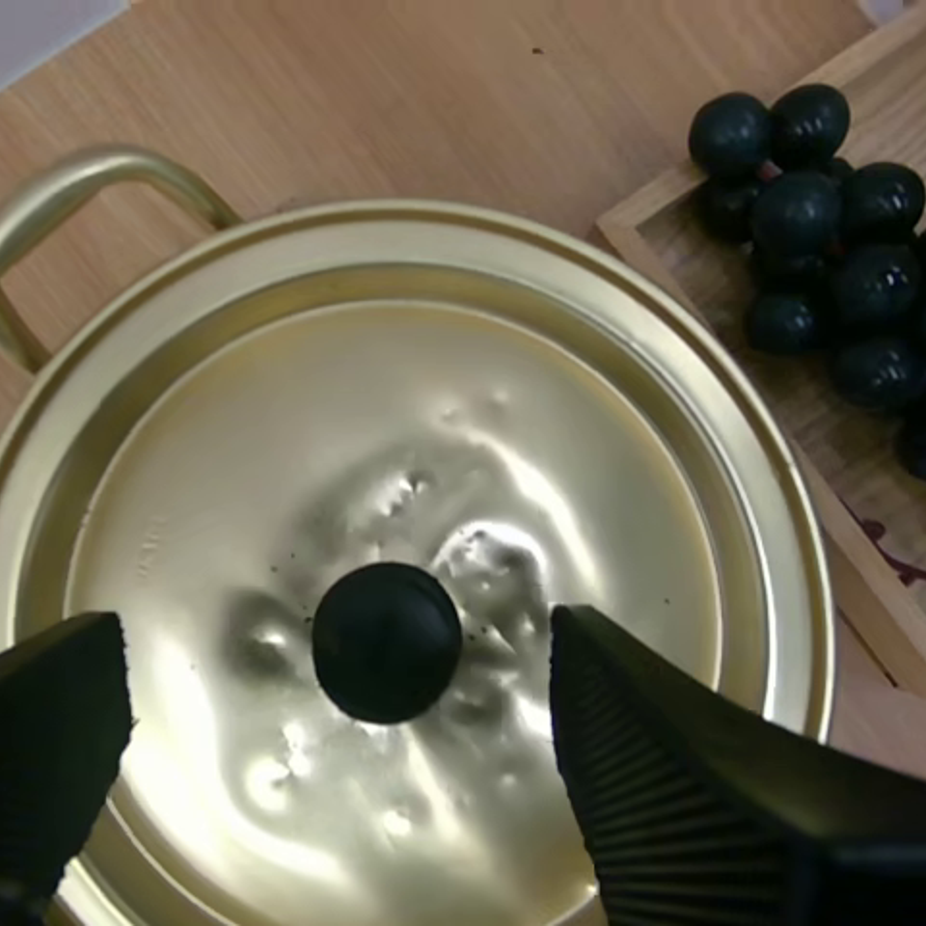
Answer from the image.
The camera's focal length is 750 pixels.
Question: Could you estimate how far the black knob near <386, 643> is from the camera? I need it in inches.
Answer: Estimated at 4.8 inches.

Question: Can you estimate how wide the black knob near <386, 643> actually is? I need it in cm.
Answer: That'd be about 2.5 centimetres.

